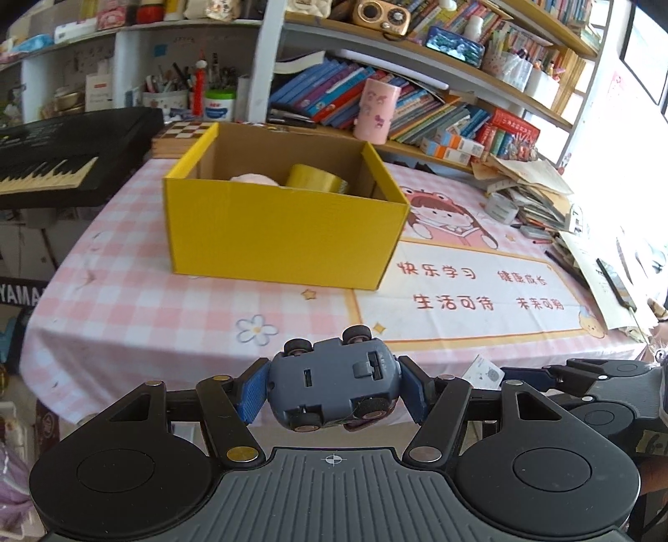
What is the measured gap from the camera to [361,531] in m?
0.040

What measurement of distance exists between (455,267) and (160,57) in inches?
40.79

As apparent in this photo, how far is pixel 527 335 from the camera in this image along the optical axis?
377 mm

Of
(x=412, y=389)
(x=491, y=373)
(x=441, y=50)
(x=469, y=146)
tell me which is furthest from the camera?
(x=469, y=146)

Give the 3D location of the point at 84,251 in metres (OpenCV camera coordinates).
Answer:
(-0.319, -0.045, 0.300)

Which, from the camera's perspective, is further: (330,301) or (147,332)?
(330,301)

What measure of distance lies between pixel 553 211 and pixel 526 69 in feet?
1.319

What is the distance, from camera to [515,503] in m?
0.040

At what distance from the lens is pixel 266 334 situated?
28.8cm

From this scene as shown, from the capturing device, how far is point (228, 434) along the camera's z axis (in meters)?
0.066

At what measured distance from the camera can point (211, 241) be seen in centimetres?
29.1

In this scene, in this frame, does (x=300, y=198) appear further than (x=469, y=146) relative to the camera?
No

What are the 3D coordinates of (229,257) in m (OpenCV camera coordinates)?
(-0.109, -0.031, 0.307)

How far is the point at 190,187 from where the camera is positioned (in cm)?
24.7

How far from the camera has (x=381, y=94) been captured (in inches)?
24.81

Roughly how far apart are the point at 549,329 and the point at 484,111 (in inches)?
27.61

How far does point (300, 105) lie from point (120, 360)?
2.338 feet

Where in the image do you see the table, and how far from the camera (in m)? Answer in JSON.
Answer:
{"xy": [137, 309], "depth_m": 0.268}
